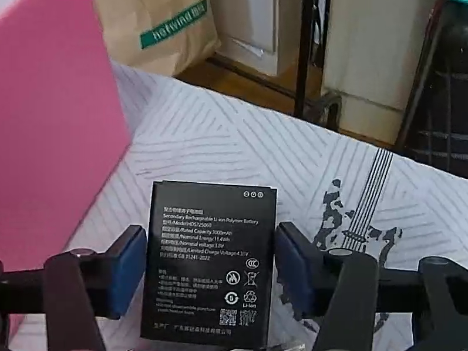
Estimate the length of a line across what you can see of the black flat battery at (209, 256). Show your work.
Physical size ≈ 5.2 cm
Endpoints: (204, 346), (214, 183)
Size in pixels = √((214 − 204)² + (346 − 183)²) = 163 px
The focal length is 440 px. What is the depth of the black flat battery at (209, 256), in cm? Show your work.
Depth = focal length × physical size / size in pixels = 440 × 5.2 / 163 = 14.0 cm
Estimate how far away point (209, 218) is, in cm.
13.8
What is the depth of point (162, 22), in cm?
89.8
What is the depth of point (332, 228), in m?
0.190
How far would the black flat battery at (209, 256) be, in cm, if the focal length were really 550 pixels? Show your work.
Depth = focal length × physical size / size in pixels = 550 × 5.2 / 163 = 17.5 cm
